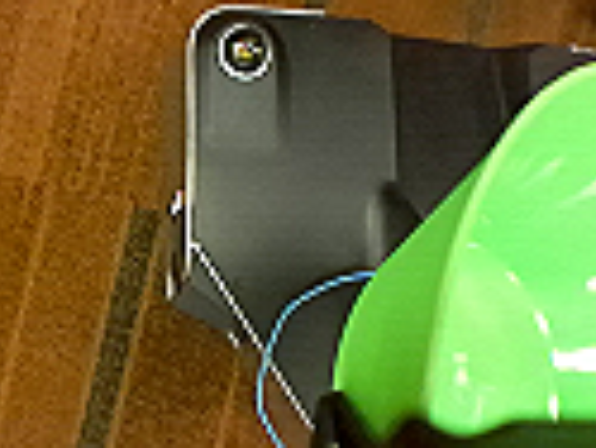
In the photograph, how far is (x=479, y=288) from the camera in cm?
18.6

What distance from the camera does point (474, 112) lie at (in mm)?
554

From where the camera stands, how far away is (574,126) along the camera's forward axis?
15.7 centimetres

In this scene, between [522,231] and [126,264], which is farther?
[126,264]

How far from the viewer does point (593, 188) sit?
0.173 metres

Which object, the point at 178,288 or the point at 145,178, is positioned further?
the point at 145,178

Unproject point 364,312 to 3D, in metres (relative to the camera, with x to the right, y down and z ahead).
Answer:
(0.023, 0.031, 0.154)

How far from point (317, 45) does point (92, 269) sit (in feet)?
1.616

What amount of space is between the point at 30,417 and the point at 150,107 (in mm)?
537

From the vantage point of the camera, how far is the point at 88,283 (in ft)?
2.248

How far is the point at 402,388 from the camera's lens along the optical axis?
11.2 centimetres

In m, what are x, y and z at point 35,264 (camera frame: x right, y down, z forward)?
(-0.416, 0.064, 0.662)

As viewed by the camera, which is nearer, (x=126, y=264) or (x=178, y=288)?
(x=178, y=288)

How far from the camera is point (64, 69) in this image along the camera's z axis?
66.3cm

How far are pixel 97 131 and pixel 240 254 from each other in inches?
16.46

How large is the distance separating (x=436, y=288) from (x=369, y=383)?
0.038m

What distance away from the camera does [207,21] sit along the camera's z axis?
443 millimetres

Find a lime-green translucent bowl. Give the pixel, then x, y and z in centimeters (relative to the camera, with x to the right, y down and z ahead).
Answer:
(541, 274), at (10.1, 2.1, 18.7)
